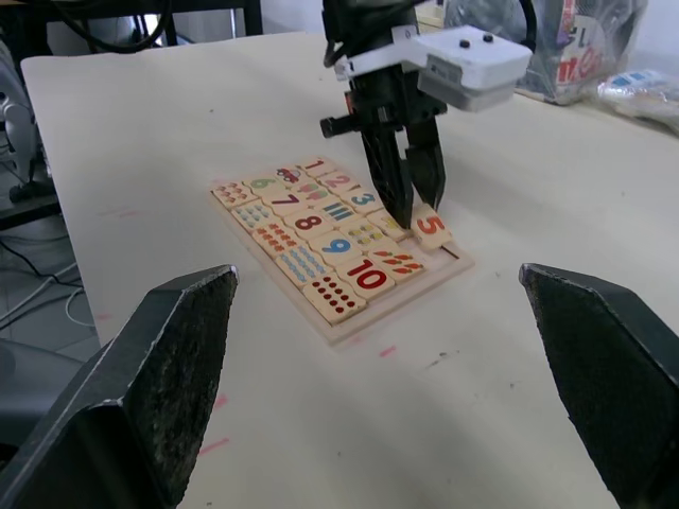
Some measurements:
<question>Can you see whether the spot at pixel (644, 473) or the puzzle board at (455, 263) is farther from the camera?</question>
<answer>The puzzle board at (455, 263).</answer>
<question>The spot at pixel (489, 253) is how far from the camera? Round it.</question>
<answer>30 cm.</answer>
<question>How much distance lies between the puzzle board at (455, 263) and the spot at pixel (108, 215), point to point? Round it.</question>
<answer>27 cm.</answer>
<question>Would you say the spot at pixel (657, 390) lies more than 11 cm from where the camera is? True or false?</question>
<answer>False.</answer>
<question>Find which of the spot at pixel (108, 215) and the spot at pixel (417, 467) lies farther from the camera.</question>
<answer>The spot at pixel (108, 215).</answer>
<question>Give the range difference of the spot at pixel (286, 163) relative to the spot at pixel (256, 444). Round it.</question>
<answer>21 cm.</answer>
